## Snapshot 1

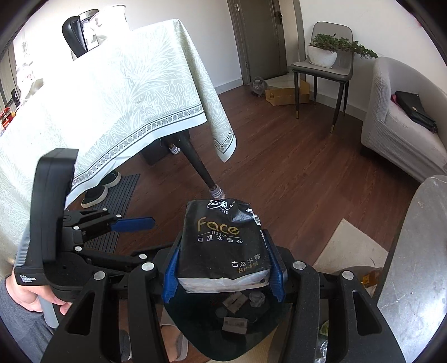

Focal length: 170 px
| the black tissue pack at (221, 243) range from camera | 10 cm |
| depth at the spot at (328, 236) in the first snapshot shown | 57 cm |
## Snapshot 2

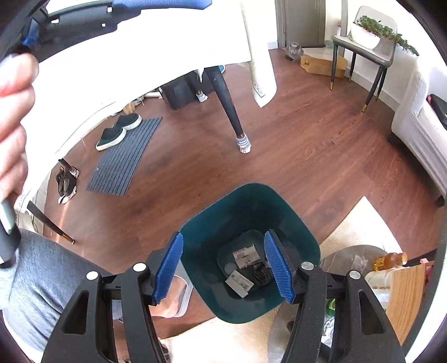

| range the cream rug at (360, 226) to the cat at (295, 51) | 152 cm |
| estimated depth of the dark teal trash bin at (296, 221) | 30 cm |
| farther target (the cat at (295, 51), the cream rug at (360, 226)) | the cat |
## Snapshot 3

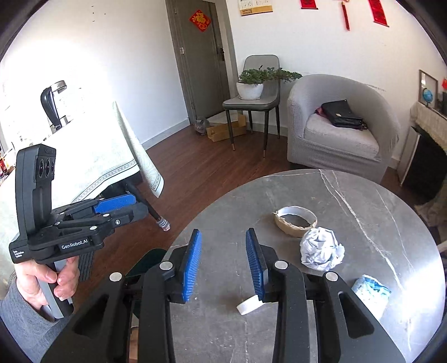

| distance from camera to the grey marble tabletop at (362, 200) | 23 cm |
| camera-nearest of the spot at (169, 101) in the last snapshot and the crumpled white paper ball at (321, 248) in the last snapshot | the crumpled white paper ball at (321, 248) in the last snapshot |
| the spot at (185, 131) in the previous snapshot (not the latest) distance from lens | 88 cm |
